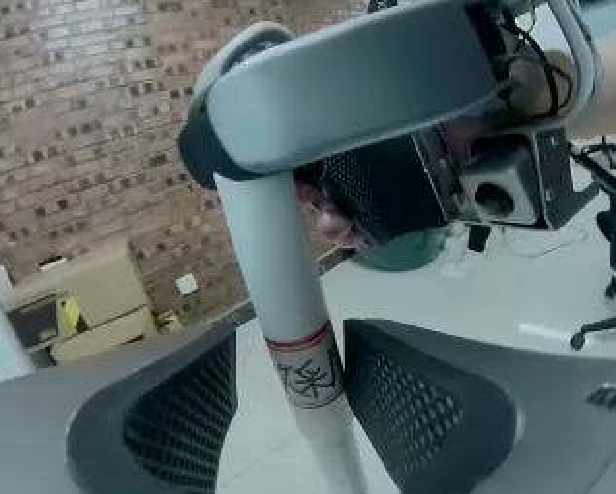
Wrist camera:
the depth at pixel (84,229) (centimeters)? 115.0 cm or so.
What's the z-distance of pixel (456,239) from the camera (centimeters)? Its depth is about 202.1 cm.
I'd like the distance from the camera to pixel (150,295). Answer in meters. Roughly 1.410 m from the viewpoint.
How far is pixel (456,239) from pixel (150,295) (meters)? About 1.968 m, straight-line.
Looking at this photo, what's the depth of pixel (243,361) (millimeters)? About 1489 mm.
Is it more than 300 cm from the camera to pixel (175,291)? no
